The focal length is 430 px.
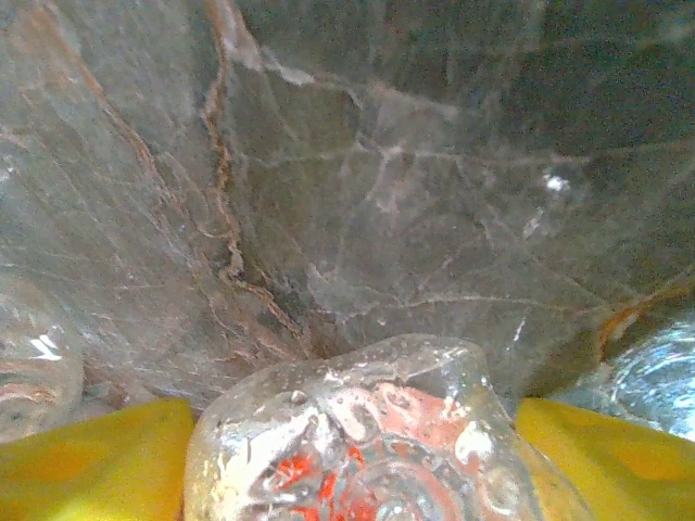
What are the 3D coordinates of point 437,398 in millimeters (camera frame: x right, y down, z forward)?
(15, 25, 74)

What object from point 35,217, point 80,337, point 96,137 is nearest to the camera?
point 96,137

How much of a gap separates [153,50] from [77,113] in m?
0.020

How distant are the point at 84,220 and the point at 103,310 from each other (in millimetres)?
41

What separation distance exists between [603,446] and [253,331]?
0.072 meters

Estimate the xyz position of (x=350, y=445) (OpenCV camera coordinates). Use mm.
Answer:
(0, 31, 70)

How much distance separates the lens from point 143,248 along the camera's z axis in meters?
0.084

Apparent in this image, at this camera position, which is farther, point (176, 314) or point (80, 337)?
point (80, 337)

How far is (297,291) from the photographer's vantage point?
8.1 centimetres

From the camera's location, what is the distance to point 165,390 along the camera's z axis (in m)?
0.156

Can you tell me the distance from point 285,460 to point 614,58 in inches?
2.74

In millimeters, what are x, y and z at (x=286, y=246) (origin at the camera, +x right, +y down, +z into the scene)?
(-11, -2, 72)

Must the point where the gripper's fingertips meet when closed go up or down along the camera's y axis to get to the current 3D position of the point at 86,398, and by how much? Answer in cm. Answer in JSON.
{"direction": "down", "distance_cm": 3.2}

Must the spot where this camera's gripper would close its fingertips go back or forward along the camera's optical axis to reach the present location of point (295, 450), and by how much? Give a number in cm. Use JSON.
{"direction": "back", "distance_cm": 2.3}

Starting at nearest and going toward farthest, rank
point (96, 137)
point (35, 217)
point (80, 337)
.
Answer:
point (96, 137), point (35, 217), point (80, 337)

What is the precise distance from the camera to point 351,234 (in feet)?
0.214

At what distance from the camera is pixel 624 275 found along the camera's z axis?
5.7 cm

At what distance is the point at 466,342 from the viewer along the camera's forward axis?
7.9 cm

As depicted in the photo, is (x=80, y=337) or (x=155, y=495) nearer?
(x=155, y=495)

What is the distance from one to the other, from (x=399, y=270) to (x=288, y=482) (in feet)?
0.126

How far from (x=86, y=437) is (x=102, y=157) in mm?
47

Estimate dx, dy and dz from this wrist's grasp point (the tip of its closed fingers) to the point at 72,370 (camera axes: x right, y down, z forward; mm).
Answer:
(-108, 9, 69)

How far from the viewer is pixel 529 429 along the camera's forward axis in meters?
0.083

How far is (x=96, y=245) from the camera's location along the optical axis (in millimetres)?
89

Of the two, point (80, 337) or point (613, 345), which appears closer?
point (613, 345)

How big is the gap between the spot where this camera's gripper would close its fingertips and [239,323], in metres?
0.033

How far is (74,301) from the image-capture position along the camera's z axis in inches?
4.54
